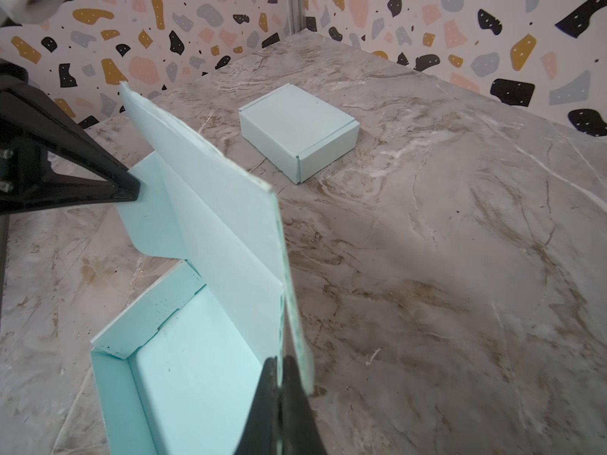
Are the camera and the surface at (x=265, y=220) separated by more than 10 cm?

No

How far into the scene is the surface at (x=231, y=124), counting from the camera (cm)?

44.1 cm

Which is at less depth: the surface at (x=148, y=321) or the surface at (x=10, y=56)?

The surface at (x=148, y=321)

how far away is the surface at (x=231, y=405) from the camera in this shot
Measure in cm.

19.5 cm

Along the viewing direction, how far away is the surface at (x=122, y=256) (cm)?

29.6 cm

